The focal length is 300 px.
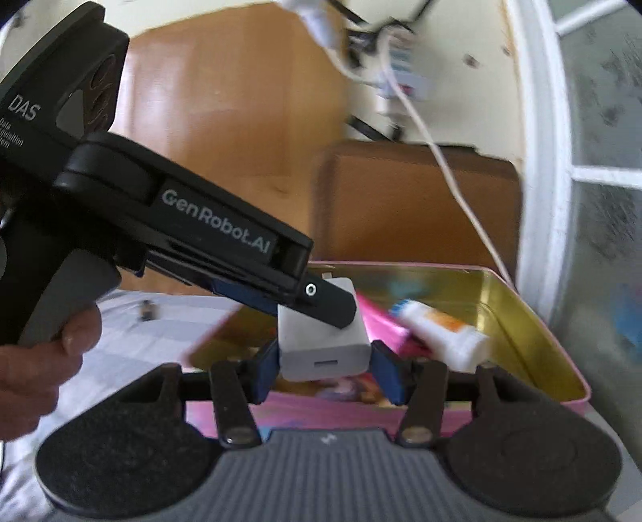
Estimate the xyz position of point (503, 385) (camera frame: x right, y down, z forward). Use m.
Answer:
(0.052, 0.032, 0.074)

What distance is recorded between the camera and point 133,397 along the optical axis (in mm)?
65

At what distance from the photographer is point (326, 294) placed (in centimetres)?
12.1

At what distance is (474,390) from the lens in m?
0.078

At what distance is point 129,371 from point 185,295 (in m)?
0.265

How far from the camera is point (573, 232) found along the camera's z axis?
1.213 ft

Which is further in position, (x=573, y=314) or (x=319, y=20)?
(x=573, y=314)

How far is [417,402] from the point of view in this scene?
0.225 feet

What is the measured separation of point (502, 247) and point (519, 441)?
0.498 meters

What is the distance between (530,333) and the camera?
0.827 feet

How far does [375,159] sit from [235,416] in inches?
16.96

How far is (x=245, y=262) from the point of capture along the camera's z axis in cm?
8.8

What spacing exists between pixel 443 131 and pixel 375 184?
0.158 metres

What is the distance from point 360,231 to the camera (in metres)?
0.465

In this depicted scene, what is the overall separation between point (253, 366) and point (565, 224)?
0.522 metres

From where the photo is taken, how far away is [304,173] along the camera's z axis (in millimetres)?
454

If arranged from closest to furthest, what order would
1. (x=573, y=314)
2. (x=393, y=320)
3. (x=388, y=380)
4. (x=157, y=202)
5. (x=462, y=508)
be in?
(x=462, y=508)
(x=157, y=202)
(x=388, y=380)
(x=393, y=320)
(x=573, y=314)

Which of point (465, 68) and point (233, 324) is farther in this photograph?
point (465, 68)

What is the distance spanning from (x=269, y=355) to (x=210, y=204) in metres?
0.061

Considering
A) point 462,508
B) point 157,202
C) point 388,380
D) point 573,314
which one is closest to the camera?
point 462,508

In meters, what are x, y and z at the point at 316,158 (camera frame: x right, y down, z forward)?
(-0.018, -0.186, 0.439)

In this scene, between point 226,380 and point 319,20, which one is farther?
point 319,20

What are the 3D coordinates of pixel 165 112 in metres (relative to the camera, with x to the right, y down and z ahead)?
(-0.290, -0.295, 0.415)
